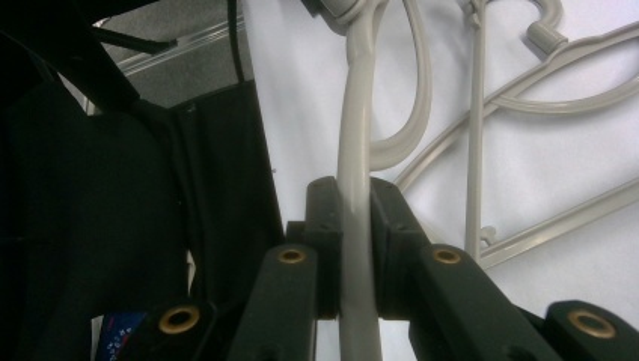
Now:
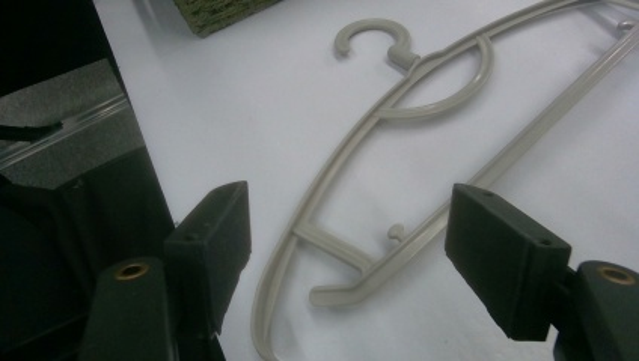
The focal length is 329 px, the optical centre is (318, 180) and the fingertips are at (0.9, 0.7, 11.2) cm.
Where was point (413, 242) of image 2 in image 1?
[503, 250]
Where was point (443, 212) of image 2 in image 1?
[544, 228]
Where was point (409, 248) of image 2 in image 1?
[496, 255]
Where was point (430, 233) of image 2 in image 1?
[523, 246]
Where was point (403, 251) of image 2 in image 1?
[489, 256]
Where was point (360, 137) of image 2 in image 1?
[470, 124]
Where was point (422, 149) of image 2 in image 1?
[539, 152]
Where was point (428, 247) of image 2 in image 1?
[518, 258]
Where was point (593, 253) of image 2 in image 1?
out of view
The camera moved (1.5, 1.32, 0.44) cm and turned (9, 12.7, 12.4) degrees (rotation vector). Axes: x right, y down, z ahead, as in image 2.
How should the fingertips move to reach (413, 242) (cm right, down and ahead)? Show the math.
In image 1: (503, 250)
Lens distortion: small
Corrected for the turn = (503, 250) rotated by (-9, -12.7, -12.4) degrees = (436, 264)
Parallax in x = 436 - 413 = 23 px
Pixels from centre = 436 - 318 = 118 px
Depth = (focal length * move right - pixels from centre * move ahead) / parallax = (329 * 1.5 - 118 * 0.44) / 23 = (493.5 - 51.92) / 23 = 441.58 / 23 = 19.2 cm
Right of the camera = (x - centre x) * depth / focal length = (413 - 318) * 19.2 / 329 = 5.5 cm
Down from the camera = (y - centre y) * depth / focal length = (242 - 180) * 19.2 / 329 = 3.6 cm
From the fingertips = (right, down, depth) - fingertips = (5.5, 3.6, 19.2) - (0.9, 0.7, 11.2) = (4.6, 2.9, 8.0) cm
Would closing now pinch that exact spot? no
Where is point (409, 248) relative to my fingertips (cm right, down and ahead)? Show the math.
In image 1: (496, 255)
Lens distortion: small
Corrected for the turn = (496, 255) rotated by (-9, -12.7, -12.4) degrees = (432, 271)
Parallax in x = 432 - 409 = 23 px
Pixels from centre = 432 - 318 = 114 px
Depth = (focal length * move right - pixels from centre * move ahead) / parallax = (329 * 1.5 - 114 * 0.44) / 23 = (493.5 - 50.16) / 23 = 443.34 / 23 = 19.3 cm
Right of the camera = (x - centre x) * depth / focal length = (409 - 318) * 19.3 / 329 = 5.3 cm
Down from the camera = (y - centre y) * depth / focal length = (248 - 180) * 19.3 / 329 = 4.0 cm
From the fingertips = (right, down, depth) - fingertips = (5.3, 4.0, 19.3) - (0.9, 0.7, 11.2) = (4.4, 3.3, 8.1) cm
Would closing now pinch that exact spot? no
